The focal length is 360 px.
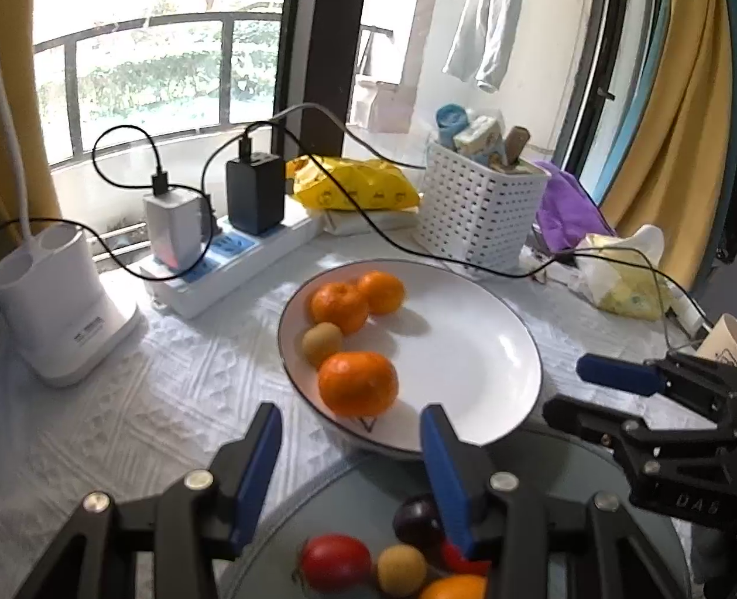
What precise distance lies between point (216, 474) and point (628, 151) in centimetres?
117.7

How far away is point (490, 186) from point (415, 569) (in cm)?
28.1

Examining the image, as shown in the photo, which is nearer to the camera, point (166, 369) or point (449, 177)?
point (166, 369)

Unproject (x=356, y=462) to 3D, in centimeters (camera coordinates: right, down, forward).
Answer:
(-0.6, 9.0, 18.5)

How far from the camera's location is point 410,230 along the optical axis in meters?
0.410

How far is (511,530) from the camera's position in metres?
0.058

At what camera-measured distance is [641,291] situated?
0.336m

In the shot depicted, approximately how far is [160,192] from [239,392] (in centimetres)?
16.4

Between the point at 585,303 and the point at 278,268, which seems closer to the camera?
the point at 278,268

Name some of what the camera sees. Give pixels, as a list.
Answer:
- window (146, 34)

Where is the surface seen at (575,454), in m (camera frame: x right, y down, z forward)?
(0.146, 0.104, 0.202)

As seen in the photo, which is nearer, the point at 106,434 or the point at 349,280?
the point at 106,434

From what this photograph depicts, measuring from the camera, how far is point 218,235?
30.2 cm

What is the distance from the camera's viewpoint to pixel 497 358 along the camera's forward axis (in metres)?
0.251

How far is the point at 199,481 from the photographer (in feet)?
0.229

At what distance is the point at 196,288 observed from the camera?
24.7 cm

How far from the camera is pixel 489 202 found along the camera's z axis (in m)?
0.294

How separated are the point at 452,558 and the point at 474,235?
0.875ft
